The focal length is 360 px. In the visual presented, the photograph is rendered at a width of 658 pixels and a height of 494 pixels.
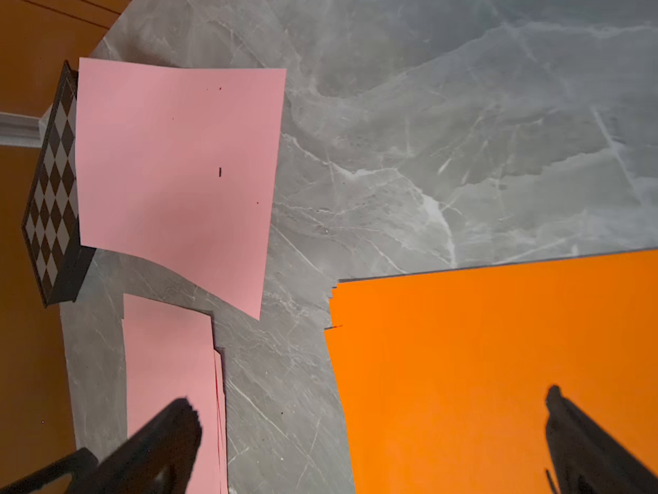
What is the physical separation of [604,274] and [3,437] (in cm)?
87.2

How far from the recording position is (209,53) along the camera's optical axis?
0.362 meters

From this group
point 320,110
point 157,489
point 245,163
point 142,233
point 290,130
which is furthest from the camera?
point 142,233

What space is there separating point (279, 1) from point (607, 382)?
33.9cm

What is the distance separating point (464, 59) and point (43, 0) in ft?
1.775

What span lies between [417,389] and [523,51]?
0.674 ft

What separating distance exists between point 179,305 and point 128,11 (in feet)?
1.161

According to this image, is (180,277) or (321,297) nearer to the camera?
(321,297)

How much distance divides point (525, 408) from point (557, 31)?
19.4cm

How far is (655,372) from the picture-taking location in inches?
6.19

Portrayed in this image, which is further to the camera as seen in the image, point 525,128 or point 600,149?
point 525,128

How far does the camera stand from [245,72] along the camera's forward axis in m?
0.328

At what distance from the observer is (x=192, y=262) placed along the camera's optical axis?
1.348ft

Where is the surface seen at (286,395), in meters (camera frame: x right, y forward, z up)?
(-0.035, 0.331, -0.119)

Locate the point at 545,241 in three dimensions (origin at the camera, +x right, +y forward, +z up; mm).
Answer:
(118, 182, 3)

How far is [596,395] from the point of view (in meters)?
0.174

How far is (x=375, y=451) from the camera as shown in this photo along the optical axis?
0.272 m

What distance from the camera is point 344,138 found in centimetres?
26.3

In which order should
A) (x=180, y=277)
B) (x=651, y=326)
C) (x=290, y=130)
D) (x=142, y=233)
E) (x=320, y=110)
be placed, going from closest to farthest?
(x=651, y=326) → (x=320, y=110) → (x=290, y=130) → (x=180, y=277) → (x=142, y=233)

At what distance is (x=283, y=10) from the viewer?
29.1cm

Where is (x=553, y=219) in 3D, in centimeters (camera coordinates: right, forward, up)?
(12.1, 17.8, 1.4)

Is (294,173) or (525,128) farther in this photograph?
(294,173)

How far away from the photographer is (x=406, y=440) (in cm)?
25.3
